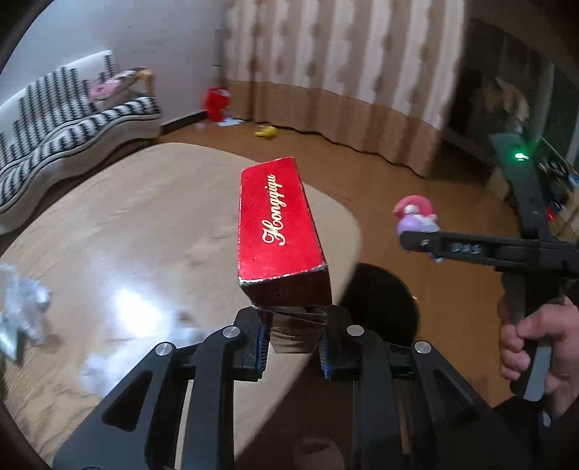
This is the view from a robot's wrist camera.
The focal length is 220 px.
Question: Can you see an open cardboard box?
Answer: No

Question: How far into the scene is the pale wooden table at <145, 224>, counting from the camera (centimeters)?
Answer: It's roughly 24.7 cm from the lens.

